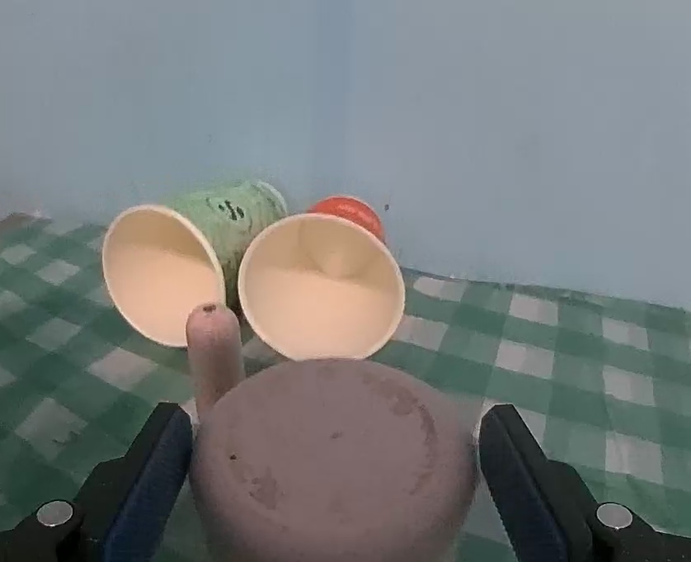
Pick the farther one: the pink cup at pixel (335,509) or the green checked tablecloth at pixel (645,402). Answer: green checked tablecloth
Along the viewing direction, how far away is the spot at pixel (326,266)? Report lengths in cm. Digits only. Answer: 30.2
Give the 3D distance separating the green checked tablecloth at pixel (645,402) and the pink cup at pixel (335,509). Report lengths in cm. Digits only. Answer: 24.2
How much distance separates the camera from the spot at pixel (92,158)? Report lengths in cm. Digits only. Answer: 43.5
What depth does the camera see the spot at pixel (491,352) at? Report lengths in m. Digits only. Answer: 0.302
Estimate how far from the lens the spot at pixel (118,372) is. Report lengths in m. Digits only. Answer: 0.272
